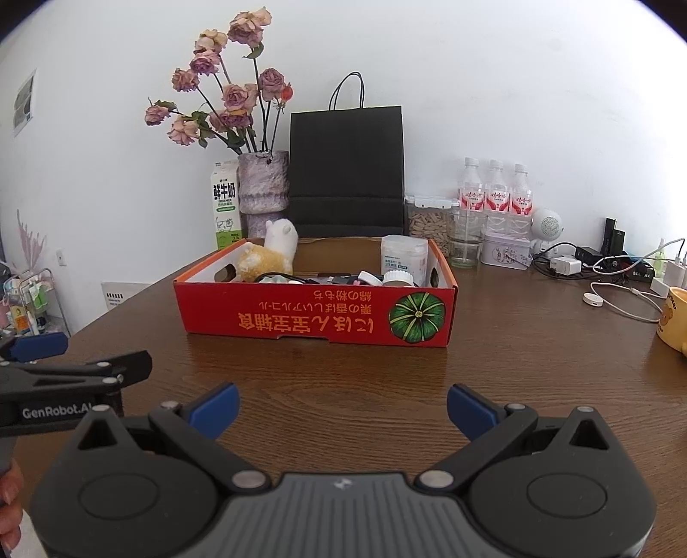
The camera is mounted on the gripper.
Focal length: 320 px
Is it the counter at (515, 344) or the plush toy at (273, 256) that's closer to the camera? counter
i need the depth for the box at (318, 316)
Give it in cm. Just the number. 33.8
Which is nearest the camera out of the spot at (493, 394) and the spot at (247, 272)? spot at (493, 394)
Depth to the spot at (336, 420), please. Give it in cm. Just the number. 24.7
the depth at the spot at (496, 309), in cm? Just the number. 42.4
